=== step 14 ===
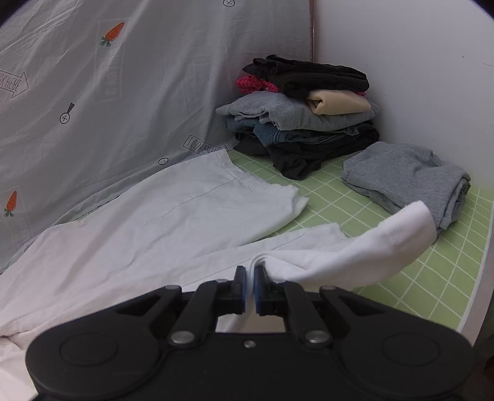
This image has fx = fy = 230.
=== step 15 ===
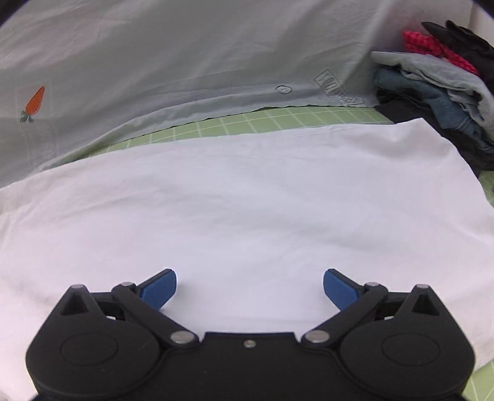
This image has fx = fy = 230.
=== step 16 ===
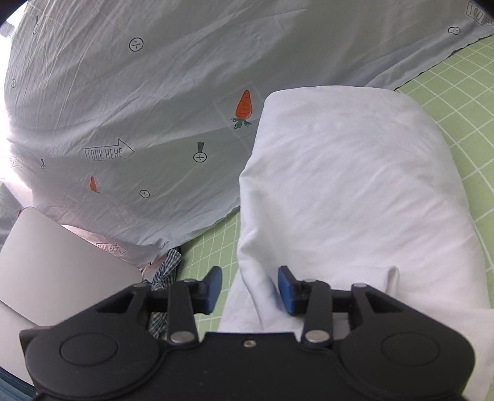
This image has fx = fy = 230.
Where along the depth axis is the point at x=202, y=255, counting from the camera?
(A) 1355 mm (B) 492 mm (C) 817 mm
(B)
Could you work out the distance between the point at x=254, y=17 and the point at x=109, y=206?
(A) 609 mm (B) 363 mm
(A)
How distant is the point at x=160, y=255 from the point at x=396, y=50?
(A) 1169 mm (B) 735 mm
(B)
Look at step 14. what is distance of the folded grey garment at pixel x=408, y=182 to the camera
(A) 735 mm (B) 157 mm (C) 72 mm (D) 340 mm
(D)
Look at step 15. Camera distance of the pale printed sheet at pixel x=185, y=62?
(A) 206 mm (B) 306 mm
(B)
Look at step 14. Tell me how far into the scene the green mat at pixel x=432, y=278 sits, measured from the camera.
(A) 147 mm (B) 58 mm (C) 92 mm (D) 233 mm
(D)
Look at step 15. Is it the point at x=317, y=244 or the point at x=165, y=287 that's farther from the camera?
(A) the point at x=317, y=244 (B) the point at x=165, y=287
(A)
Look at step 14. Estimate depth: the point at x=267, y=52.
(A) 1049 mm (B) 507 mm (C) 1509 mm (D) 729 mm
(B)
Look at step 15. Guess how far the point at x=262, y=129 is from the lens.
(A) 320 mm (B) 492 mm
(A)
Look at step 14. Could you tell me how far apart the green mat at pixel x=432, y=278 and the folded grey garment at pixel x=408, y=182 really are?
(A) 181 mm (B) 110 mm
(A)
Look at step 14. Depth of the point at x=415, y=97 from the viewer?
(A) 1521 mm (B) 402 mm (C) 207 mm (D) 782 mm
(B)
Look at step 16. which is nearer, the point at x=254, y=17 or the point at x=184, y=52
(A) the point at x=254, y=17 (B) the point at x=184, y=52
(A)
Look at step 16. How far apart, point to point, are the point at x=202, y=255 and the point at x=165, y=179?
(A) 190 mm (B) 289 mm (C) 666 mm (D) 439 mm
(A)
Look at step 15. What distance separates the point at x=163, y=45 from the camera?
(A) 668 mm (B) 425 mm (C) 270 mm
(C)
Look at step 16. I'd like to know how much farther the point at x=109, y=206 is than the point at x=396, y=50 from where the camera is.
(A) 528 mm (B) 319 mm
(B)
